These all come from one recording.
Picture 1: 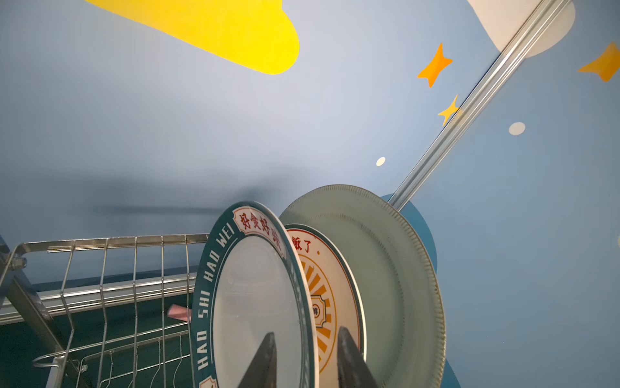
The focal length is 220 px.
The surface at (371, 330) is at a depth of 7.2 inches.
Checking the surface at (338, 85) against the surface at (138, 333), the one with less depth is the surface at (338, 85).
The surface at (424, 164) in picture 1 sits 24.2 inches from the camera.
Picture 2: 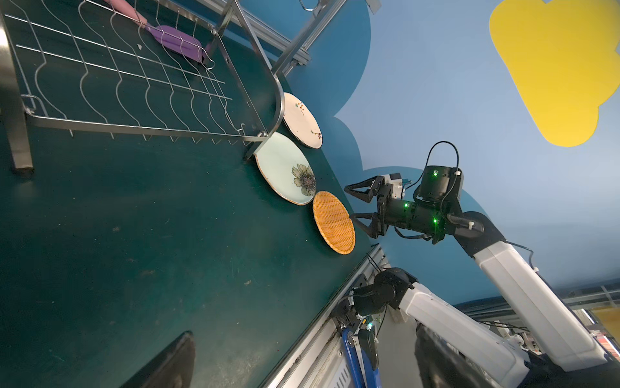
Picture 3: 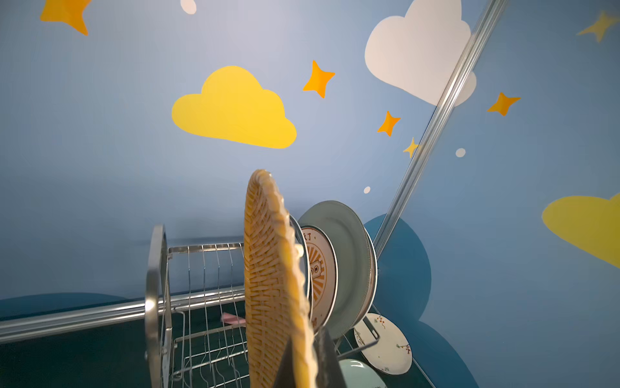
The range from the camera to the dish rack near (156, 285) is 9.4 inches.
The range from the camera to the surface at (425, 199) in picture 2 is 16.5 inches.
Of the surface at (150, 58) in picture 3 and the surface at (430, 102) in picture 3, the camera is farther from the surface at (430, 102) in picture 3.
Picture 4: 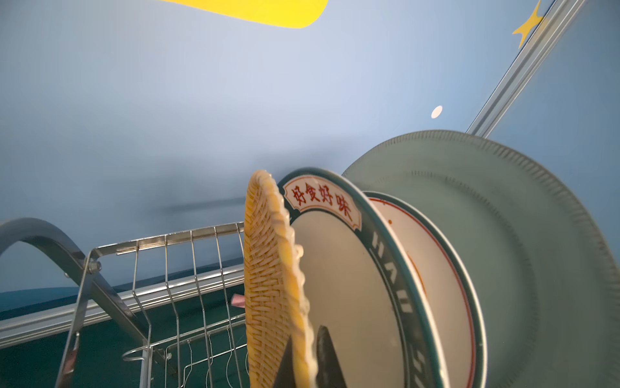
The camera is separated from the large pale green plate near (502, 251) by 5.2 inches.
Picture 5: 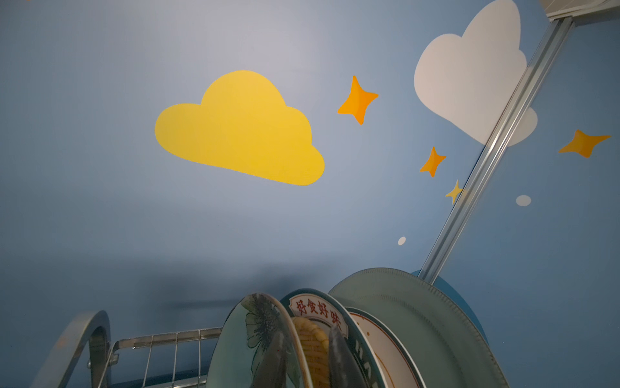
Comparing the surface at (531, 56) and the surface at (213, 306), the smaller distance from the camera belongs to the surface at (213, 306).
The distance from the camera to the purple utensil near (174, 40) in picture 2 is 16.7 inches.
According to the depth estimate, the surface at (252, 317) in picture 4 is 6.8 inches from the camera.
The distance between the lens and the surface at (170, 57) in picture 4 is 9.0 inches.
